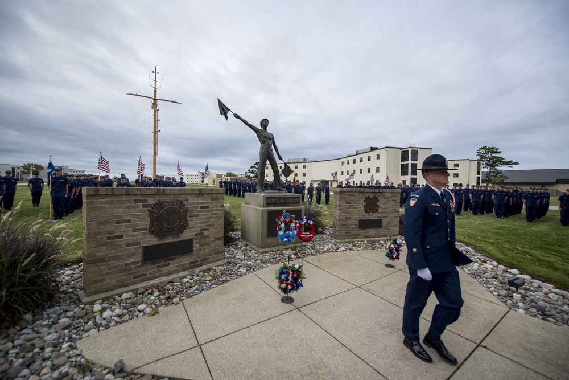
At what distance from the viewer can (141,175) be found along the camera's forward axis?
1891 cm

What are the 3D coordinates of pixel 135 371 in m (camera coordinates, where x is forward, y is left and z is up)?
(2.25, 1.44, -1.75)

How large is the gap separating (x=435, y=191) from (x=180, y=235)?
412 centimetres

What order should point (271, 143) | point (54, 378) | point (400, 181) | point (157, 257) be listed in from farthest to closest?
point (400, 181)
point (271, 143)
point (157, 257)
point (54, 378)

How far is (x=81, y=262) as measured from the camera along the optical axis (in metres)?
4.74

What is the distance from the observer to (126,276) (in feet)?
12.3

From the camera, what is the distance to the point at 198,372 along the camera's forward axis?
2252 millimetres

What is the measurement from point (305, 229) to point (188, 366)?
4262mm

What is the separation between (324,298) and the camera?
3703 millimetres

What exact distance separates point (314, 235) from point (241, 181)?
2156 cm

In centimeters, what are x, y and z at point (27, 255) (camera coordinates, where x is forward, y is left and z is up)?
(323, 357, -91)

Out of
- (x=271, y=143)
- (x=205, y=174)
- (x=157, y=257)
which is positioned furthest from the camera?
(x=205, y=174)

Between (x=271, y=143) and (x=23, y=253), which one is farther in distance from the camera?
(x=271, y=143)

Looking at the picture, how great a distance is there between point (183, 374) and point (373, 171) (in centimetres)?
5091

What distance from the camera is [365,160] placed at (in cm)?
5094

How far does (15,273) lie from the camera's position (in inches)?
115

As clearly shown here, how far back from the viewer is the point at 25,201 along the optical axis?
50.3 feet

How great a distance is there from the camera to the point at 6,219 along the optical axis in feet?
11.0

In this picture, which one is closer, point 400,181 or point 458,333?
point 458,333

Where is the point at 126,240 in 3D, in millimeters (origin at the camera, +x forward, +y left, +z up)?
(3734, 2543, -804)

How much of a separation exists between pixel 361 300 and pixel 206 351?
2349 mm

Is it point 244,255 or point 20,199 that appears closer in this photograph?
point 244,255

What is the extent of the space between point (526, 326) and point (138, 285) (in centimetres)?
567
